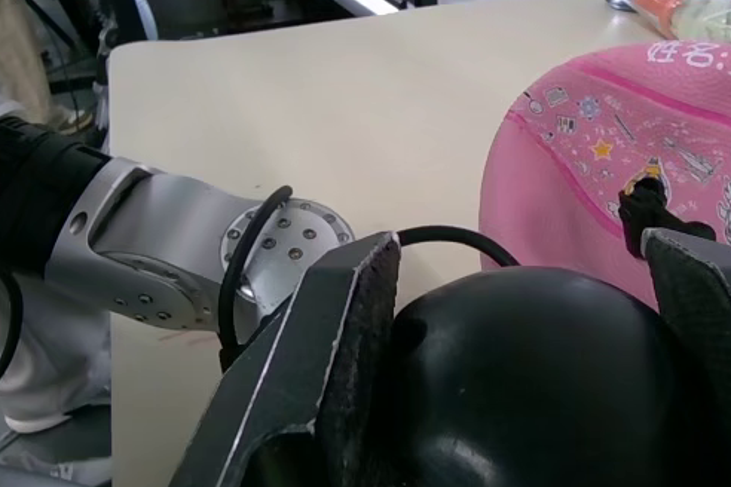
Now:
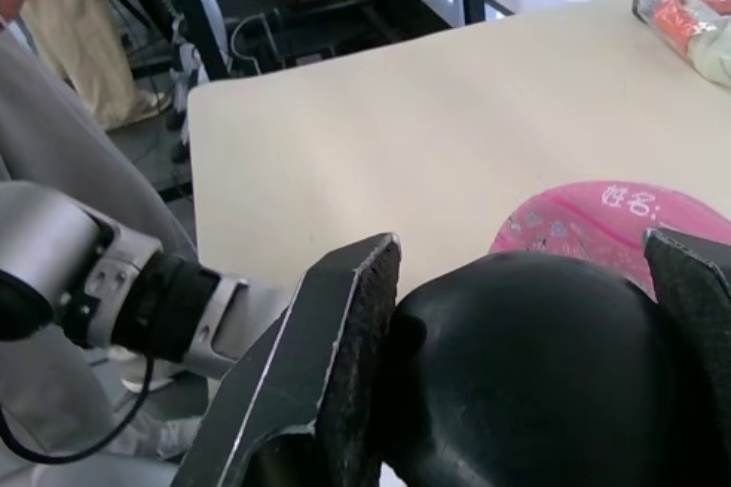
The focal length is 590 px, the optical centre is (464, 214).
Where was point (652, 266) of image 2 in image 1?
on the gripper
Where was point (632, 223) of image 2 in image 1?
[696, 78]
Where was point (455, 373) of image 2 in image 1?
on the gripper
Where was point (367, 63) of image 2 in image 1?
[320, 33]
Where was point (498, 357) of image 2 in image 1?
on the gripper
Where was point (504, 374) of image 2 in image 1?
on the gripper
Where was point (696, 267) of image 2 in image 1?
on the gripper
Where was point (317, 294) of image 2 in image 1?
on the gripper
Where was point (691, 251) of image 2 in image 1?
on the gripper
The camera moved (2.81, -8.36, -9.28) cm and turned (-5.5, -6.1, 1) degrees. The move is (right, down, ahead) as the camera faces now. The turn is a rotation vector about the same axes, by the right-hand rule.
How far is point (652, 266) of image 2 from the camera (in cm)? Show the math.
In image 1: it moves with the camera, so can't triangulate
Estimated depth ≈ 9.2 cm
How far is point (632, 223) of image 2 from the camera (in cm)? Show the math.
In image 1: (696, 78)
Lens distortion: small
Corrected for the turn = (696, 78) rotated by (5.5, 6.1, -1) degrees = (777, 3)
Disparity in y = 3 - 223 = -220 px
Pixels from centre = 3 - 214 = -211 px
Depth = (focal length · move down - pixels from centre · move ahead) / disparity = (590 · (-8.36) - (-211) · (-9.28)) / (-220) = (-4932.4 - 1958.08) / (-220) = -6890.48 / (-220) = 31.3 cm
